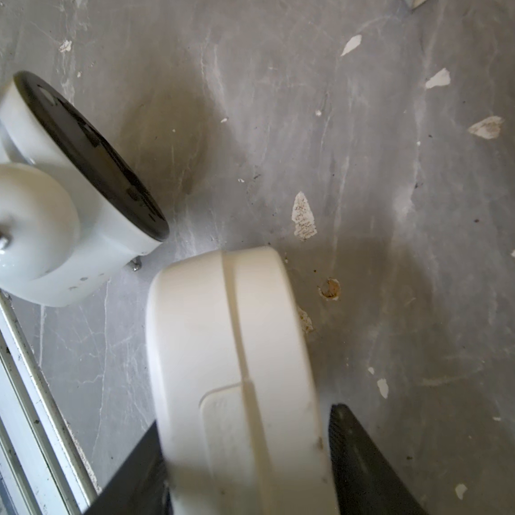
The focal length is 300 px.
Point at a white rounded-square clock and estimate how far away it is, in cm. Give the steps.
Position in the image: (229, 349)
Opposite edges: (153, 402), (312, 377)
Apparent size = √((312 − 153)² + (402 − 377)²) = 161 px
Real size ≈ 3.8 cm
Depth = focal length × real size ÷ apparent size = 300 × 3.8 ÷ 161 = 7.1 cm
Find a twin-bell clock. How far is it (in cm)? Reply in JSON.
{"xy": [35, 201], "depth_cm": 8.5}
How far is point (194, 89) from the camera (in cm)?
16.6
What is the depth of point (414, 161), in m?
0.142
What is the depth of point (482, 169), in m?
0.136
